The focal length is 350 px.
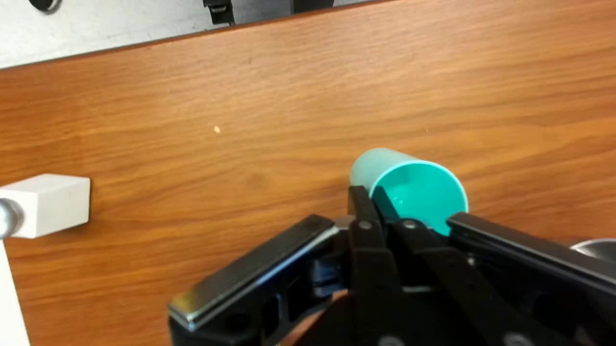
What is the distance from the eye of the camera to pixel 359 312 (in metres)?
0.080

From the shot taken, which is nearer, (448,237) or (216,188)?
(448,237)

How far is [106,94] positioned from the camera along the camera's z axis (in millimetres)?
292

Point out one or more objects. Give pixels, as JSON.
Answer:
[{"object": "cup", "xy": [423, 192]}]

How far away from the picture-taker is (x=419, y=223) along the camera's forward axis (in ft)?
0.424

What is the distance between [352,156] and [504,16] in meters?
0.171

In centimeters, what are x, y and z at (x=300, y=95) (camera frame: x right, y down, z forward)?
(-0.7, -6.6, 29.4)

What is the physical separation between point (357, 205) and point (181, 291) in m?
0.221

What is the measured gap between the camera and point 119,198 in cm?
29.7

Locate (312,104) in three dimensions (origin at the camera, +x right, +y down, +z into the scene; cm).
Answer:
(0.3, -5.9, 29.5)

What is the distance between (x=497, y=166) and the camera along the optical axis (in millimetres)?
302

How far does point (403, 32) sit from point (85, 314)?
0.361 metres

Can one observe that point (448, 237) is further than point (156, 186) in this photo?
No

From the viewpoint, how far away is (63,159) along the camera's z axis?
294 mm

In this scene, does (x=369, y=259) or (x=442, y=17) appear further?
(x=442, y=17)

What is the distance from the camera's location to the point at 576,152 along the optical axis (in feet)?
0.991

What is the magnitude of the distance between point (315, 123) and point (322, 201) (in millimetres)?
67

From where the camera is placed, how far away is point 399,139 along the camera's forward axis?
0.298 m
